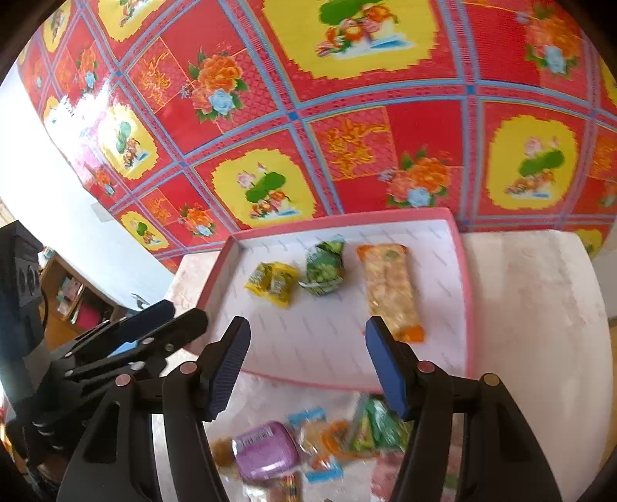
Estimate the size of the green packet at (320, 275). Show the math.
True size ≈ 5.5 cm
Opposite edges: (320, 295), (322, 242)
Size in the image = √((322 − 320)² + (295 − 242)²) = 53 px
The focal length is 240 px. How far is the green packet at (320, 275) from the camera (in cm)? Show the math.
Distance = focal length × true size ÷ size in the image = 240 × 5.5 ÷ 53 = 24.9 cm
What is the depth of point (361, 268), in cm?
24.2
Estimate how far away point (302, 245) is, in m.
0.295
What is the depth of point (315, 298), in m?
0.241
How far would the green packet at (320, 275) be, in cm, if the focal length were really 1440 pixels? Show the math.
Distance = focal length × true size ÷ size in the image = 1440 × 5.5 ÷ 53 = 149.4 cm
